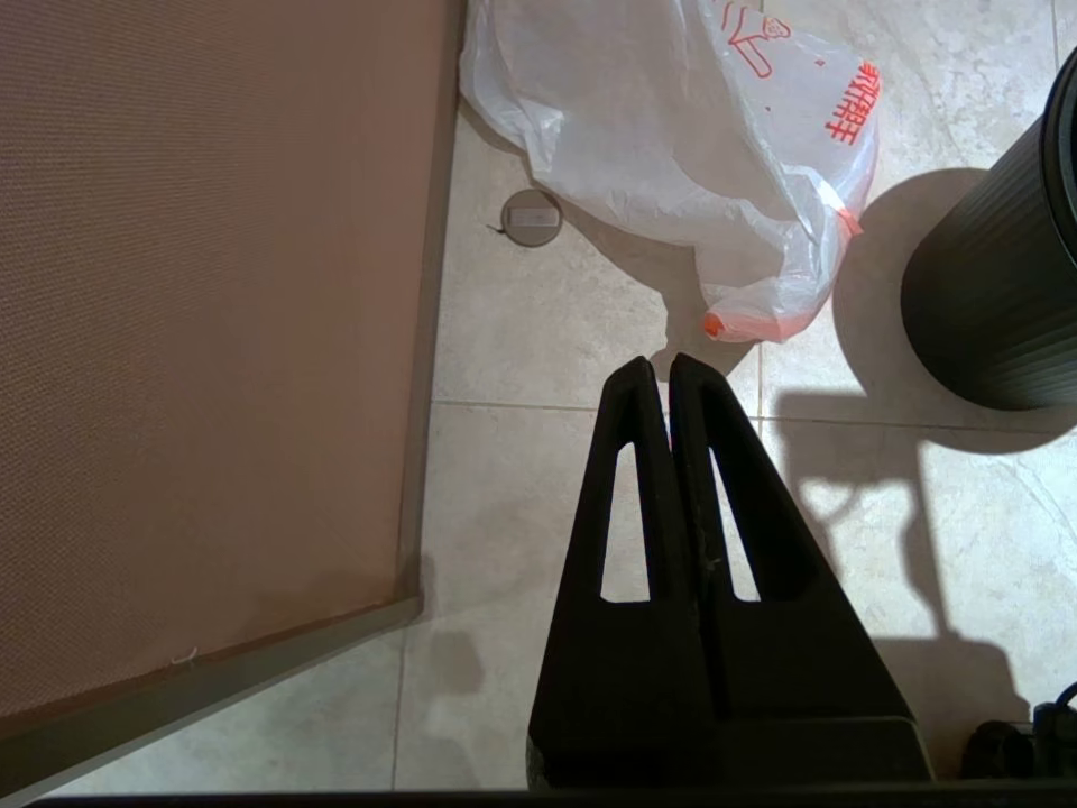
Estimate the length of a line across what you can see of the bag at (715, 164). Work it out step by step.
Physical size ~ 39.1 cm
Opposite edges: (464, 52), (857, 228)
Size in the image = sqrt((857 - 464)**2 + (228 - 52)**2) = 431 px
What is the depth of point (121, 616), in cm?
26.0
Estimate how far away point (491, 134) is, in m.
0.728
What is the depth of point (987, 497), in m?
0.649
